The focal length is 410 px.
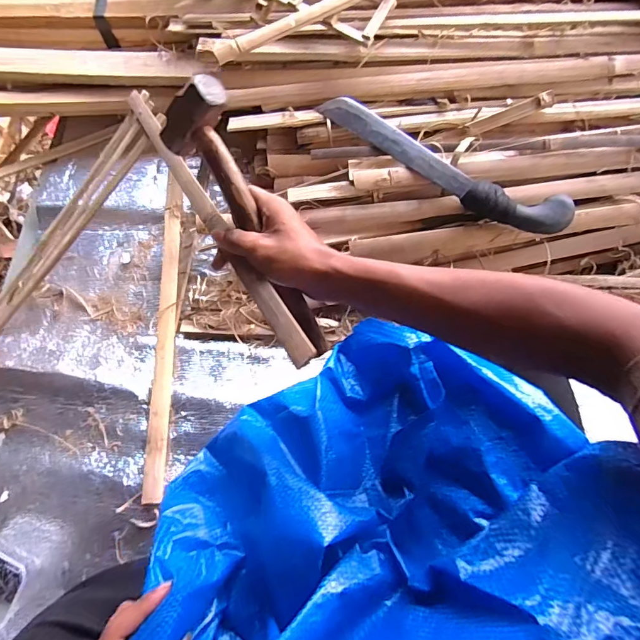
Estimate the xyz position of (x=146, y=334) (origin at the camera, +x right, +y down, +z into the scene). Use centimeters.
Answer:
(-28.3, 2.0, 65.1)

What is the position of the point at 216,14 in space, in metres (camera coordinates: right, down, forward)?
(-0.170, -0.504, 0.606)

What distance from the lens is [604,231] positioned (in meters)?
0.593

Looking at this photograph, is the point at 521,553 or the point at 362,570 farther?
the point at 362,570

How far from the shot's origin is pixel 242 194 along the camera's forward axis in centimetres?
36.1

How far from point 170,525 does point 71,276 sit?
482 millimetres

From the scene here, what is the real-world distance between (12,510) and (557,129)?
96.2cm

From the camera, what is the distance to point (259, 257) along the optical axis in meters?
0.350

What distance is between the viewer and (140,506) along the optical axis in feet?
1.880

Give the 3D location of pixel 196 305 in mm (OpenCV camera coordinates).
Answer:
(-205, -27, 656)

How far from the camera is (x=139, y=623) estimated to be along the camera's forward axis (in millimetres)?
335

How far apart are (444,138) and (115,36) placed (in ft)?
2.016

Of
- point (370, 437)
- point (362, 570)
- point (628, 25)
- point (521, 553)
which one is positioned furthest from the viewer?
point (628, 25)

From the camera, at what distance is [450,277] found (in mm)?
323

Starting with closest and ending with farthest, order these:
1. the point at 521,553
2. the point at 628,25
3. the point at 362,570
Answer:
the point at 521,553 < the point at 362,570 < the point at 628,25

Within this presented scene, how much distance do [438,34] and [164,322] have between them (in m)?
0.626

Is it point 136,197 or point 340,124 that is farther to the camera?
point 136,197

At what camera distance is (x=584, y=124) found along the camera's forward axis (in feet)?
1.911

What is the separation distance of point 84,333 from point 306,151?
18.50 inches

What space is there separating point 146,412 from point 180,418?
54 mm

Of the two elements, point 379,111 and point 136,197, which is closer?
point 379,111

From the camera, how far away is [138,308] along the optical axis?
66.7 centimetres

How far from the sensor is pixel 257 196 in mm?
368
